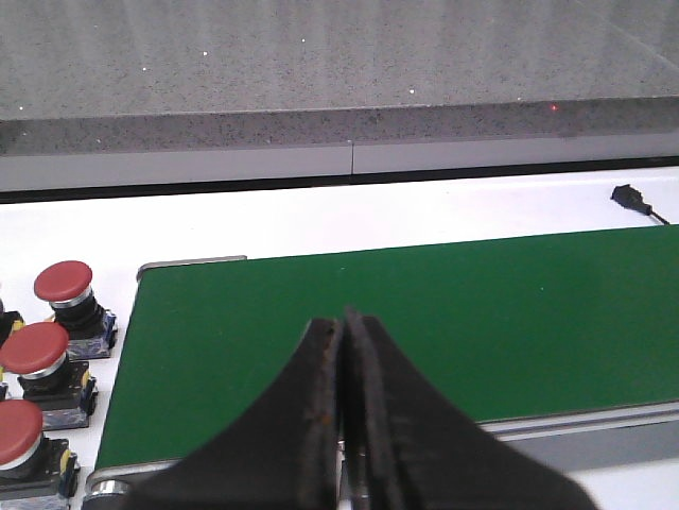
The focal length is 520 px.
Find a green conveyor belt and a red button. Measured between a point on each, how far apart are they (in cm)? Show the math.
Green conveyor belt: at (541, 324), depth ≈ 34.4 cm
Red button: at (65, 281), depth ≈ 36.5 cm
Gap across the image ≈ 32.5 cm
Depth gap = 36.5 − 34.4 = 2.1 cm
Total distance = √(gap across the image² + depth gap²) = √(32.5² + 2.1²) = 32.6 cm
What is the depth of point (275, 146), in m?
0.55
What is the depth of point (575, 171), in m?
0.61
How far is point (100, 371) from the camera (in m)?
0.40
